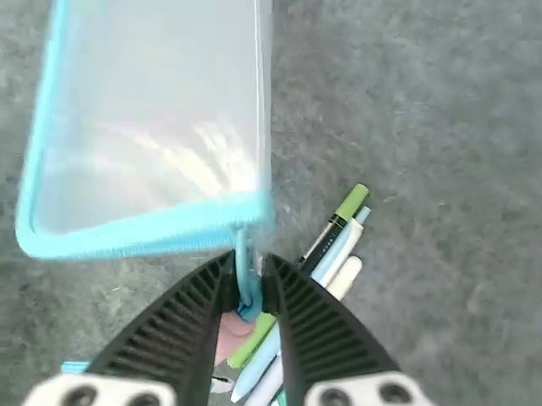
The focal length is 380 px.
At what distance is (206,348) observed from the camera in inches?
3.68

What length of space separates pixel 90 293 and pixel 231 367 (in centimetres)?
10.2

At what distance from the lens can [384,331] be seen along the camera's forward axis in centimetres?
24.8

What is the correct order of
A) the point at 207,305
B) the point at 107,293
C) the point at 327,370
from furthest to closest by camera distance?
the point at 107,293
the point at 207,305
the point at 327,370

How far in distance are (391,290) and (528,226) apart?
10.1cm

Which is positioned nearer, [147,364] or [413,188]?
[147,364]

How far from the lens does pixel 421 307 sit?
9.80 inches

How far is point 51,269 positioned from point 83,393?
206 millimetres

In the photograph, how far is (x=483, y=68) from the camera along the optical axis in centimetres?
26.1

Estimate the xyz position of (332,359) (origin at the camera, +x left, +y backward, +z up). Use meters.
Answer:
(-0.012, -0.086, -0.035)

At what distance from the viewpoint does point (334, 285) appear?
24.1 cm

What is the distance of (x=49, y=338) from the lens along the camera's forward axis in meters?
0.244

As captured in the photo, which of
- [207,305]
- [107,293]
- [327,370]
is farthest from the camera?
[107,293]

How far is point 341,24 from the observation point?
0.858 feet

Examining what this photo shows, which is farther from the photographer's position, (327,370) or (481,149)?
(481,149)

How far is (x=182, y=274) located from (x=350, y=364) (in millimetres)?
181

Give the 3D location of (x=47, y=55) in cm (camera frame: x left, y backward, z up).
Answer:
(15.2, -25.2, 9.8)

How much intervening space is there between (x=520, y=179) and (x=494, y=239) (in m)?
0.044

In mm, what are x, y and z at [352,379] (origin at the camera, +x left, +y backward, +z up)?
(-15, -79, -36)

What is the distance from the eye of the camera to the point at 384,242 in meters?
0.251

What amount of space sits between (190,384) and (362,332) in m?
0.042

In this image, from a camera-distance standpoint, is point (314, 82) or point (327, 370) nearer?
point (327, 370)

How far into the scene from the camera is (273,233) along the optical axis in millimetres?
249
